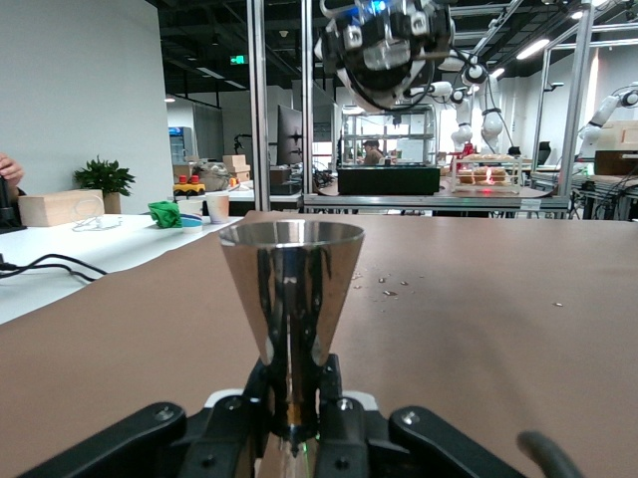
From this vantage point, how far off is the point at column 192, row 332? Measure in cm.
43.9 centimeters.
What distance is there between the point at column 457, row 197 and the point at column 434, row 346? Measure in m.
1.483 meters.
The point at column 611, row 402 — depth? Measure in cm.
30.8 centimeters.
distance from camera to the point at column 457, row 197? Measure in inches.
69.4 inches.
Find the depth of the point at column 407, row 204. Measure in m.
1.744 meters.
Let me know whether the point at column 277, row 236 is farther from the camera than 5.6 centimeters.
Yep.
